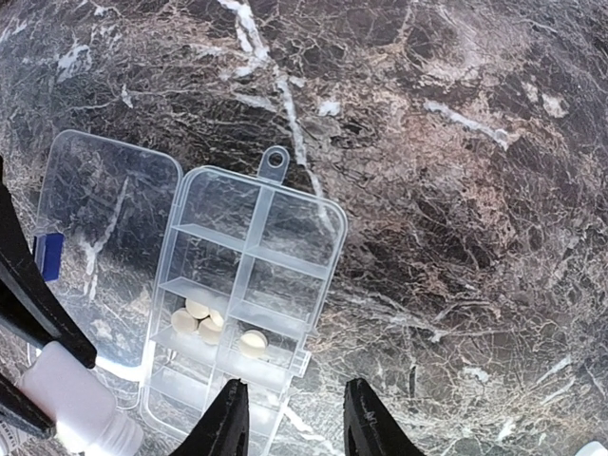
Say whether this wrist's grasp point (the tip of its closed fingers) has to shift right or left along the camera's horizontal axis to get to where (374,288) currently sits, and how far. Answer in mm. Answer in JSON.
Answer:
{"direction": "right", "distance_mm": 32}

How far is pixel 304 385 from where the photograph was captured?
136 mm

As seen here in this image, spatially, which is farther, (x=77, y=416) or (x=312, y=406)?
(x=312, y=406)

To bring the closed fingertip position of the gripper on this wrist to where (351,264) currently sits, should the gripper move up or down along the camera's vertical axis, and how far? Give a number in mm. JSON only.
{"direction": "up", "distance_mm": 37}

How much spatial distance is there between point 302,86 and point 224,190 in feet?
0.181

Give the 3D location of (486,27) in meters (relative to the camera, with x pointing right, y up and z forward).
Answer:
(0.090, 0.095, 0.115)

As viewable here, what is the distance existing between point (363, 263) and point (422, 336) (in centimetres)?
4.2

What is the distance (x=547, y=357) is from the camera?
0.119 meters

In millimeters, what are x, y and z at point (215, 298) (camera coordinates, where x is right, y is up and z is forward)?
(-35, -30, 136)

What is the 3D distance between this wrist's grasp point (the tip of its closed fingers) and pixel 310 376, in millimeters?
45

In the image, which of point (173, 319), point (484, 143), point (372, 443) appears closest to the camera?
point (372, 443)

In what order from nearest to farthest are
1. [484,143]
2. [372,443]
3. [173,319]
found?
[372,443] → [484,143] → [173,319]

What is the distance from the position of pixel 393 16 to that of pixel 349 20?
21 millimetres

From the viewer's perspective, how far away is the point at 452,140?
0.122m

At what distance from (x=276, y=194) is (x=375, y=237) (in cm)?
4.4

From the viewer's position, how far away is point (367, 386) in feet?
0.278

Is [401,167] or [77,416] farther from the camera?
[401,167]

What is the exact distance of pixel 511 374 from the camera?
12.2 centimetres

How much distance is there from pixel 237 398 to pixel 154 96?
13.6 cm

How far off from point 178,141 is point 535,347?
19.5 centimetres

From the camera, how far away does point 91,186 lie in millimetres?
147

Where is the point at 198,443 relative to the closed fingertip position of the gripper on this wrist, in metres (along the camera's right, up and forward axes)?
(-0.022, 0.004, -0.034)

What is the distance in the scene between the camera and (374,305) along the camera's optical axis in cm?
13.0

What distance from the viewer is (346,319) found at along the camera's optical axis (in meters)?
0.132

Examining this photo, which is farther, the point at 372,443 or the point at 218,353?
the point at 218,353

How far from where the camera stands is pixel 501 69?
11.6 cm

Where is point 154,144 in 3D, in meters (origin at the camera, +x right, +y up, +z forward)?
(-0.066, 0.039, 0.140)
